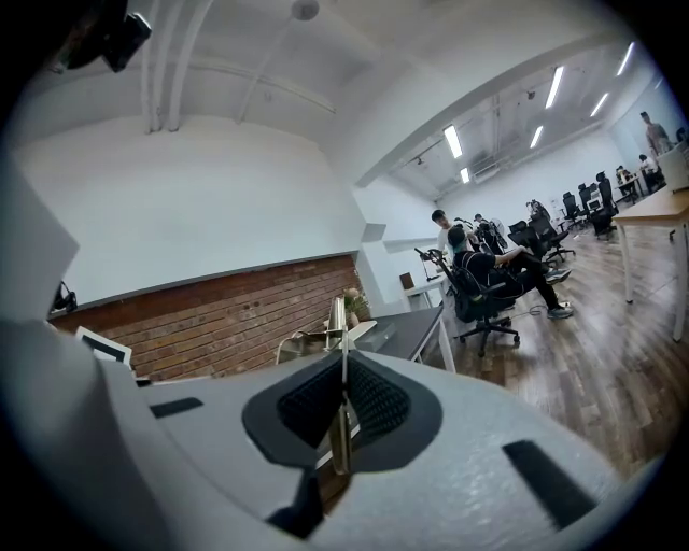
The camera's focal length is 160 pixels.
<question>If I'm looking through this camera, how far away is the spot at pixel (392, 136)? Use m.</question>
<answer>1.26</answer>
<question>From the camera's point of view, is the spot at pixel (463, 213) or the spot at pixel (359, 311) farther away?</question>
<answer>spot at pixel (463, 213)</answer>
<question>I'd like the distance from the camera to the spot at pixel (426, 131). Use m.</question>
<answer>1.13</answer>
<question>Compute the depth of the spot at pixel (395, 227) in camera coordinates. Use m.</question>
<answer>2.46</answer>
<question>How far is the spot at pixel (395, 227) from the spot at pixel (392, 136)? Use m.</question>
<answer>1.39</answer>
<question>depth from camera for the spot at pixel (339, 251)
Use m.</question>
<answer>1.50</answer>
<question>Work out how far the spot at pixel (325, 259) is from the camera's viewpoint. Use m.</question>
<answer>1.54</answer>
